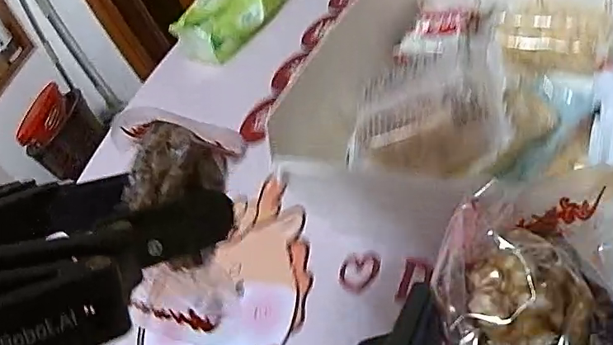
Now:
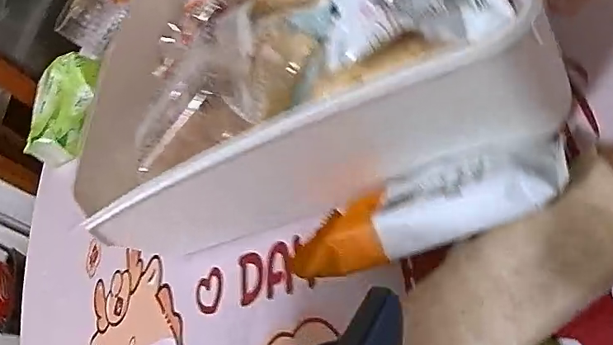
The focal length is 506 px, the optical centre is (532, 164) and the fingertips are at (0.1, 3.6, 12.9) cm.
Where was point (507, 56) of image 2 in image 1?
out of view
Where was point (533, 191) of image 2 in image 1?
out of view
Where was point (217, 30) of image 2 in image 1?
[472, 56]
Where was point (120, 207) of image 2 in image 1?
[328, 170]
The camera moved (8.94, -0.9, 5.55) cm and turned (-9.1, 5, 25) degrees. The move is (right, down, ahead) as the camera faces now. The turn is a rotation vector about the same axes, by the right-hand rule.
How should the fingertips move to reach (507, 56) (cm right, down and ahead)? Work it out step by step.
In image 1: out of view, so can't triangulate
Estimated depth ≈ 15.7 cm
Right of the camera = (x − centre x) × depth ÷ focal length = (507 − 532) × 15.7 ÷ 506 = -0.8 cm
Down from the camera = (y − centre y) × depth ÷ focal length = (56 − 164) × 15.7 ÷ 506 = -3.4 cm
Offset = (right, down, depth) − fingertips = (-0.8, -3.4, 15.7) − (0.1, 3.6, 12.9) = (-0.9, -7.0, 2.8) cm
Is that point where the fingertips would close? no
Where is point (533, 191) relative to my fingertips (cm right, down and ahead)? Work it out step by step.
In image 1: out of view, so can't triangulate
Estimated depth ≈ 18.3 cm
Right of the camera = (x − centre x) × depth ÷ focal length = (533 − 532) × 18.3 ÷ 506 = 0.0 cm
Down from the camera = (y − centre y) × depth ÷ focal length = (191 − 164) × 18.3 ÷ 506 = 1.0 cm
Offset = (right, down, depth) − fingertips = (0.0, 1.0, 18.3) − (0.1, 3.6, 12.9) = (-0.1, -2.6, 5.4) cm
Is that point where the fingertips would close? no
